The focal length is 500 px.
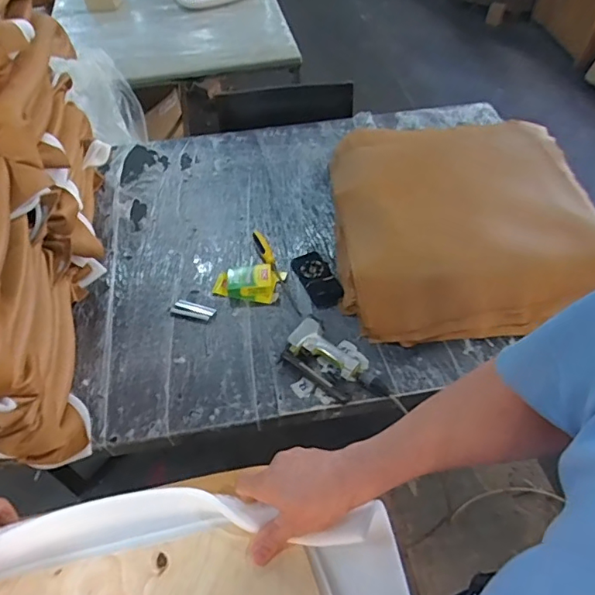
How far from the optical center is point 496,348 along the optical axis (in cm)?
113.9

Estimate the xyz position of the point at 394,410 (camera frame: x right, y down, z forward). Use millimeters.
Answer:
(216, 251, 1119)

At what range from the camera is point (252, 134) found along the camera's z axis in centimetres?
170.4

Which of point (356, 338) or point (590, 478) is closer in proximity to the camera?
point (590, 478)

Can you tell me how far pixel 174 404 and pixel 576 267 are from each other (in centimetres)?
92.0

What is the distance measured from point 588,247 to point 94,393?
44.41 inches

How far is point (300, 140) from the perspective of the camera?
5.432 feet

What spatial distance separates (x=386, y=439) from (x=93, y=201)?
1.273m

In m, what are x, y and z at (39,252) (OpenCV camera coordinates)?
(-0.566, -0.099, 1.103)

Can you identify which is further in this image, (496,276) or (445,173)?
(445,173)

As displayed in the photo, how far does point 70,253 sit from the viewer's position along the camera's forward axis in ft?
3.951

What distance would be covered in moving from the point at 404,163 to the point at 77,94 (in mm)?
1487

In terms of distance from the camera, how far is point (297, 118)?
176.9 centimetres

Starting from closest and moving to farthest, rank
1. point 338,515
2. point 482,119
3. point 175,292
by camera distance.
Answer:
point 338,515 → point 175,292 → point 482,119

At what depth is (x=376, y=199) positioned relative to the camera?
127.0cm

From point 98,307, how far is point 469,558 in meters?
1.127

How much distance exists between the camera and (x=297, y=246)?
1355mm

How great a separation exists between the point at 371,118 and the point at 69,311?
111.9cm

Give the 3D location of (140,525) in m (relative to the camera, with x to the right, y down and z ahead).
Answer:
(-0.175, 0.254, 0.560)

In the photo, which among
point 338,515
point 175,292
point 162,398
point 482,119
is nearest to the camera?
point 338,515

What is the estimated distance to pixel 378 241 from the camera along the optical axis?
1.196 metres

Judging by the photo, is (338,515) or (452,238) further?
(452,238)

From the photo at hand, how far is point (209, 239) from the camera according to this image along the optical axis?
1.393 meters
